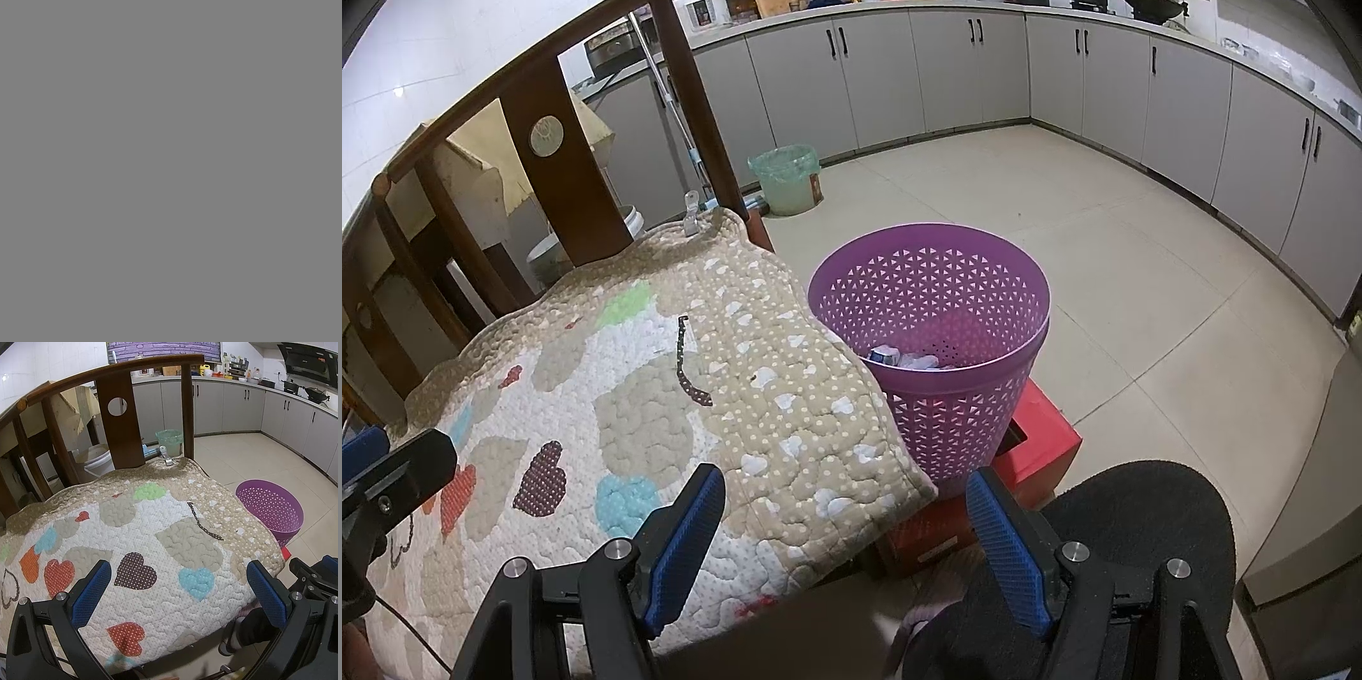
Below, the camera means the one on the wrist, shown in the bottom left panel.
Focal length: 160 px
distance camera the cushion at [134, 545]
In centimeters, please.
Approximately 29.3 cm.
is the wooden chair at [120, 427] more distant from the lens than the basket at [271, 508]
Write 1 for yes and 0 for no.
0
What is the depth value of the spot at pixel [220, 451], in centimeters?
About 147.4 cm.
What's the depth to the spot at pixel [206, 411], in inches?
Roughly 61.1 in.
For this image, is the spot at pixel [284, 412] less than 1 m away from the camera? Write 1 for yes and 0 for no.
0
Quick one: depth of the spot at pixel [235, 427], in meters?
Maybe 1.809 m.
